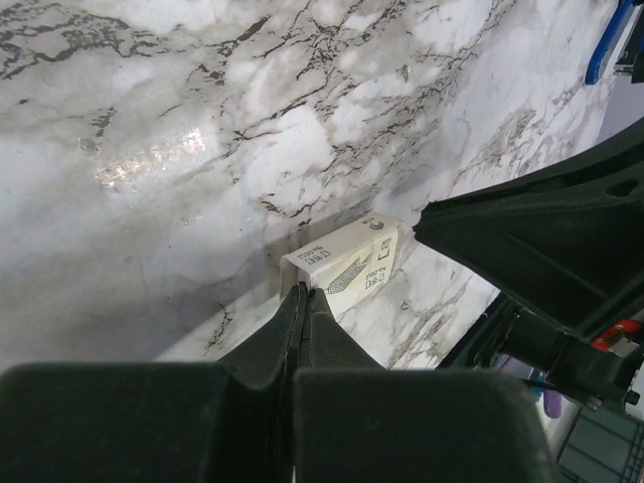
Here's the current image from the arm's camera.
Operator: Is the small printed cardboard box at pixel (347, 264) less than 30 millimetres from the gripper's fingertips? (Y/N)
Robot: Y
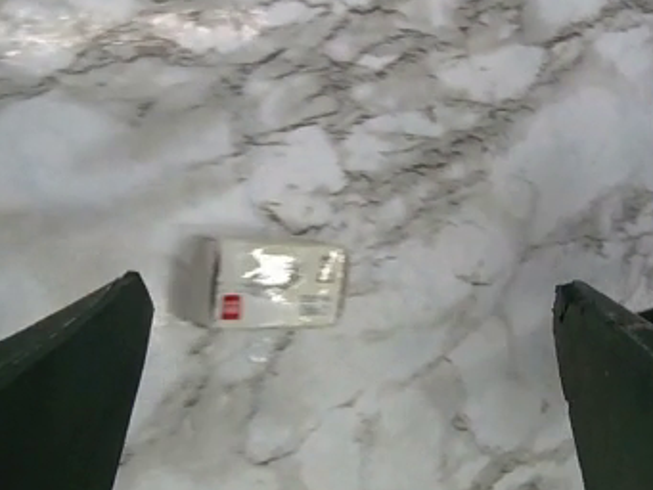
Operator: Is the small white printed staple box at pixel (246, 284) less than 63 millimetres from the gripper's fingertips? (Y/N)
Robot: N
